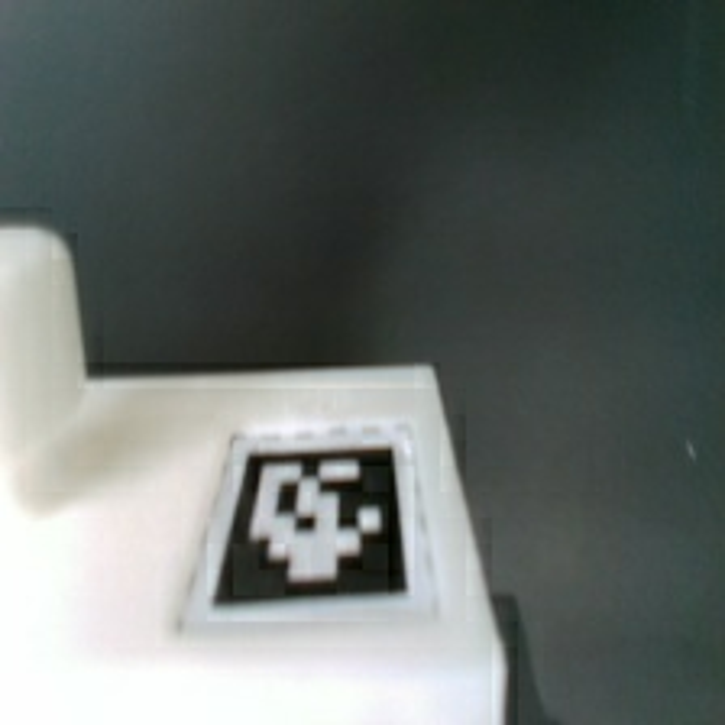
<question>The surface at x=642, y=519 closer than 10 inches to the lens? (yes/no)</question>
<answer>Yes</answer>
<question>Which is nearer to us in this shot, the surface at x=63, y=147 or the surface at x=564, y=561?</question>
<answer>The surface at x=63, y=147</answer>
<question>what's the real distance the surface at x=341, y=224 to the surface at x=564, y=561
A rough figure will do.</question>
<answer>3 inches</answer>
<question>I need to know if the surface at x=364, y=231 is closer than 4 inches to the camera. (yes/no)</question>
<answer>No</answer>
